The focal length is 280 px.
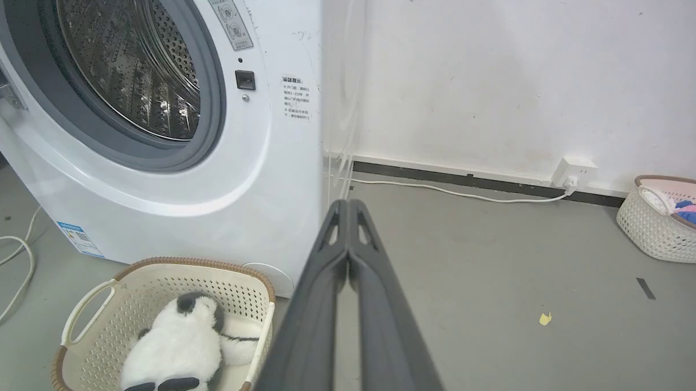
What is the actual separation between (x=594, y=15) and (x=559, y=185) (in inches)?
18.70

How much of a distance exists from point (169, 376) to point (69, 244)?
22.69 inches

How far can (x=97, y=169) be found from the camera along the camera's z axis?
1.542 feet

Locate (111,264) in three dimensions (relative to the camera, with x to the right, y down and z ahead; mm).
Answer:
(-579, 170, 657)

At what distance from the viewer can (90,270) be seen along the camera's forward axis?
0.642 meters

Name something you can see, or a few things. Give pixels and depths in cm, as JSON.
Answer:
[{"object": "plush panda", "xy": [170, 348], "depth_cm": 41.5}, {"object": "cream basket", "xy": [205, 266], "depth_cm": 51.1}]

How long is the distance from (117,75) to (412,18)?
0.670 meters

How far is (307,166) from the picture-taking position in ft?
1.203

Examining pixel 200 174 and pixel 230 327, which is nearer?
pixel 200 174

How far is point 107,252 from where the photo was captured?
24.07 inches

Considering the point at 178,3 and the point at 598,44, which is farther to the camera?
the point at 598,44

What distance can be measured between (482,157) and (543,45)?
0.333 meters

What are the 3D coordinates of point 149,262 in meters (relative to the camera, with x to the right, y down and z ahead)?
(-0.367, 0.123, 0.502)

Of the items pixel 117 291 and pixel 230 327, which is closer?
pixel 117 291

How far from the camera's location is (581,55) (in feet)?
2.260

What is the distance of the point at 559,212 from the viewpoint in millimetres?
903

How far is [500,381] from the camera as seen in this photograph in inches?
20.83

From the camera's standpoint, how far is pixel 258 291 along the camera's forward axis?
1.703ft
